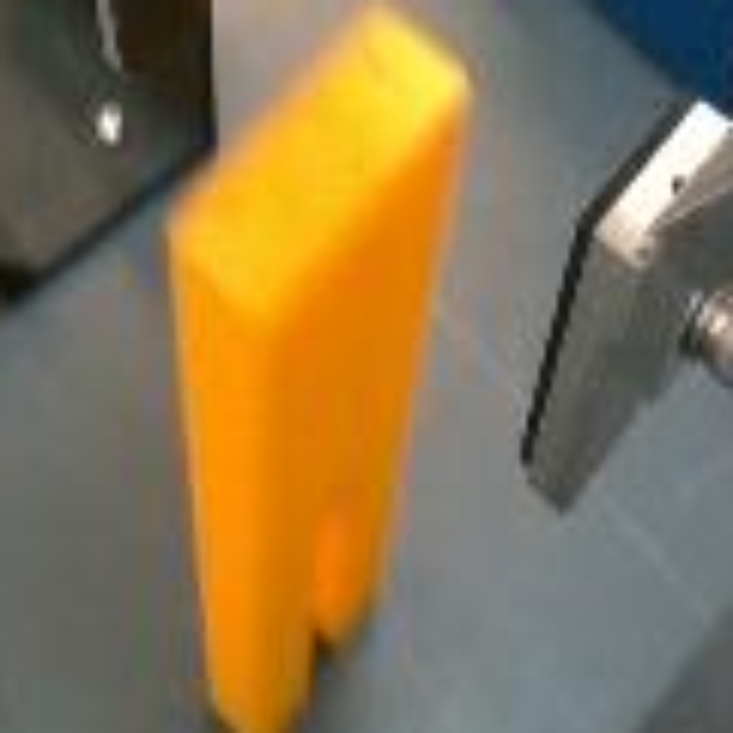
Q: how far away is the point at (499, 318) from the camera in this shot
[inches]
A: 13.0
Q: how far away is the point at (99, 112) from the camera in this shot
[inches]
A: 13.6
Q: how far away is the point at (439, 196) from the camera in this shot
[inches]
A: 6.6
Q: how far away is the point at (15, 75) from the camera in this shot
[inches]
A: 13.8
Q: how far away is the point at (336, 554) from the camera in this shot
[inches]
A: 8.8
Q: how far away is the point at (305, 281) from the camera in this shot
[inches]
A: 5.5
